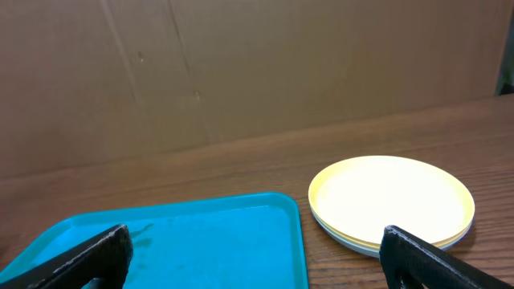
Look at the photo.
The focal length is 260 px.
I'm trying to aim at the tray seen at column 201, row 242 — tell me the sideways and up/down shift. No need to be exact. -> Roughly 7cm left and 20cm down.
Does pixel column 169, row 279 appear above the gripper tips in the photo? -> No.
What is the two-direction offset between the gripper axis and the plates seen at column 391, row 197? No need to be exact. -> You'd move 18cm right and 14cm down.
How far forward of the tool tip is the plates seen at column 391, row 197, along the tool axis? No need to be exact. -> That'd be 22cm.
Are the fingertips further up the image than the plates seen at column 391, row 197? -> No.
